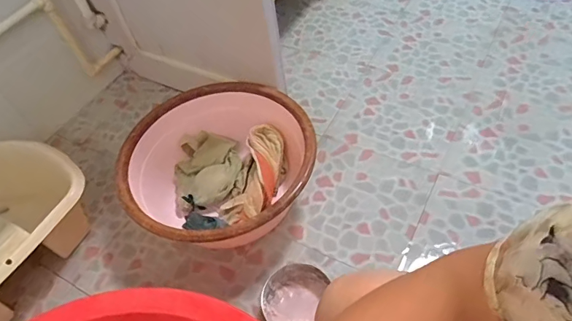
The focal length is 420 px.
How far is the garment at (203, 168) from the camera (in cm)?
98.4
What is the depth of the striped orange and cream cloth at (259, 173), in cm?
94.2
